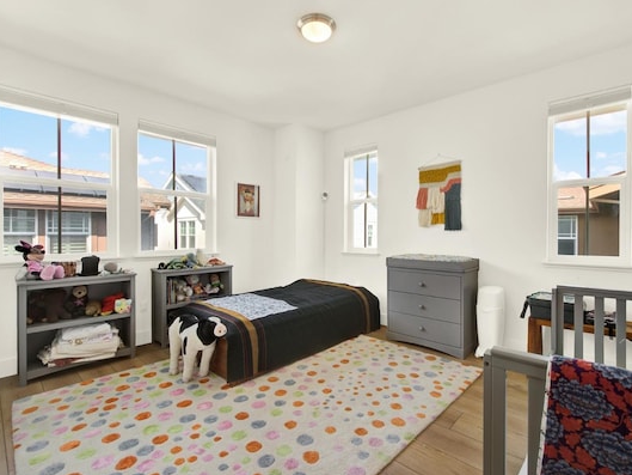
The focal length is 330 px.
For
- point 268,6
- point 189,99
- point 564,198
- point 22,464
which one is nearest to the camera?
point 22,464

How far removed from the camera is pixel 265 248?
457 centimetres

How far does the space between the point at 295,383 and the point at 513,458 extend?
55.8 inches

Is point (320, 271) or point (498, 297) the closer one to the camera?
point (498, 297)

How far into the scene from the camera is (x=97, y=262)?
2.93 meters

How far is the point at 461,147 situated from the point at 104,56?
3371 millimetres

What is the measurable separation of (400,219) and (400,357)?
5.34ft

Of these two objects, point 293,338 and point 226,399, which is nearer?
point 226,399

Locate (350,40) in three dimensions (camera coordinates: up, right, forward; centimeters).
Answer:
(148, 27, 246)

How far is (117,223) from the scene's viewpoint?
332 centimetres

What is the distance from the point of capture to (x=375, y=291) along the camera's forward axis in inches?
164

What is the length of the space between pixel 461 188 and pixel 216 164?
111 inches

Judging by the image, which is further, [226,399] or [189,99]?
[189,99]

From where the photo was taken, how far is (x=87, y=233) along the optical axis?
10.5 feet

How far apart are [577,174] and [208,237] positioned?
3.81 m

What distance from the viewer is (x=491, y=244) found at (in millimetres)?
3163

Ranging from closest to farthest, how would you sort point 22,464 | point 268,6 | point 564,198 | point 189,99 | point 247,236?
point 22,464
point 268,6
point 564,198
point 189,99
point 247,236

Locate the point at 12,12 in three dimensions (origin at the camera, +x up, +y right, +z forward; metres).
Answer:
(1.50, -2.01, 2.29)

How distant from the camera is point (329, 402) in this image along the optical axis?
218cm

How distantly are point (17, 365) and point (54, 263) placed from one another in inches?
32.4

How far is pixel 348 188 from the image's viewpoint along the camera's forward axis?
4.53 metres

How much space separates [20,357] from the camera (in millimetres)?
2527

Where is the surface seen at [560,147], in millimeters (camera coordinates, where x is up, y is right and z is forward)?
(794, 2174, 2816)
